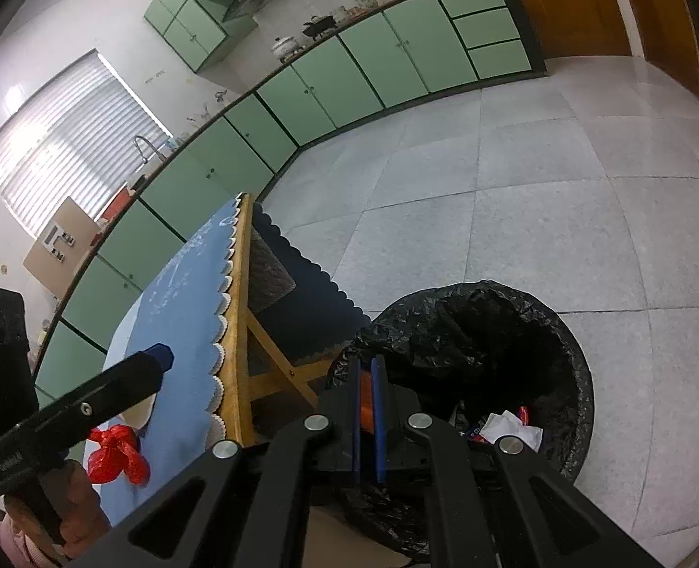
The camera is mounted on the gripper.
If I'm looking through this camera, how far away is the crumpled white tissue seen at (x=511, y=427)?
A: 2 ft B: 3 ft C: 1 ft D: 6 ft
C
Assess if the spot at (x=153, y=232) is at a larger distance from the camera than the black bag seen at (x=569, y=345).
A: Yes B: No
A
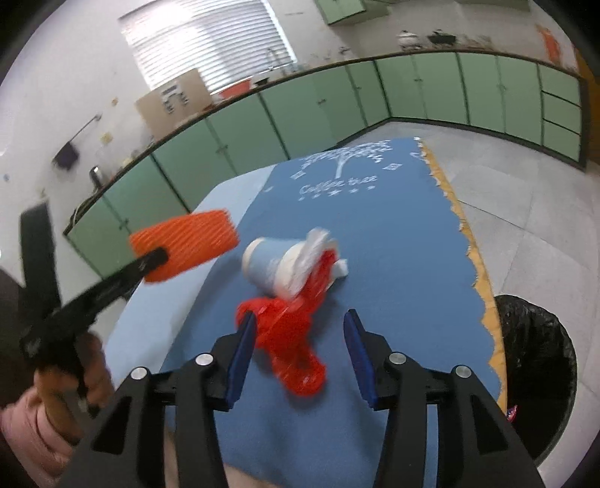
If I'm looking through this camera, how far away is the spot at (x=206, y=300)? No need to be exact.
1 ft
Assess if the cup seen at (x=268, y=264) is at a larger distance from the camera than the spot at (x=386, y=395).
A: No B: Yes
B
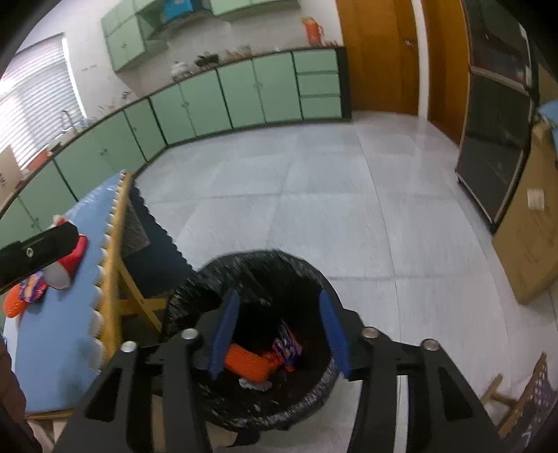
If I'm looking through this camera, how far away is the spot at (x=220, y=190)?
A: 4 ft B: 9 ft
A
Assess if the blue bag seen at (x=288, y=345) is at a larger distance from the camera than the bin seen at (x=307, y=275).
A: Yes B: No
A
